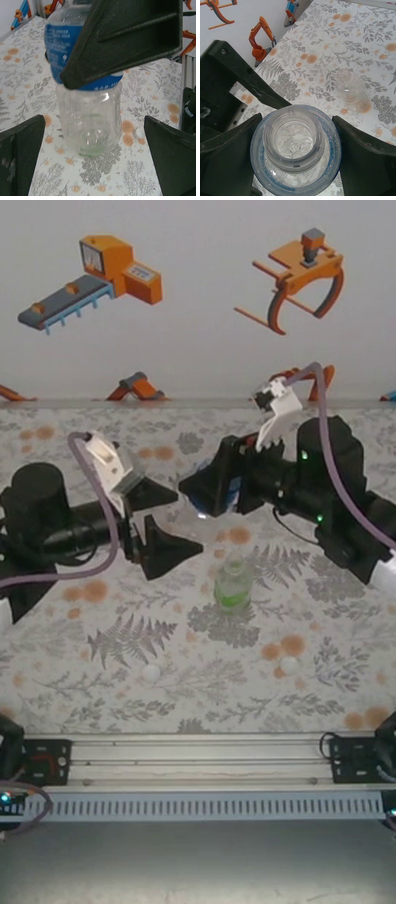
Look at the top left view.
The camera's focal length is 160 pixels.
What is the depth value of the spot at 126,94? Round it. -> It's roughly 0.54 m from the lens.
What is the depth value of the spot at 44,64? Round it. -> It's roughly 0.57 m from the lens.
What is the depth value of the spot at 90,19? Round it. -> It's roughly 0.09 m from the lens.
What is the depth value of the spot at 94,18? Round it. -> It's roughly 0.09 m from the lens.
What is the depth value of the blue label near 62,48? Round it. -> It's roughly 0.11 m from the lens.
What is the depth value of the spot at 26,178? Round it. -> It's roughly 0.11 m from the lens.
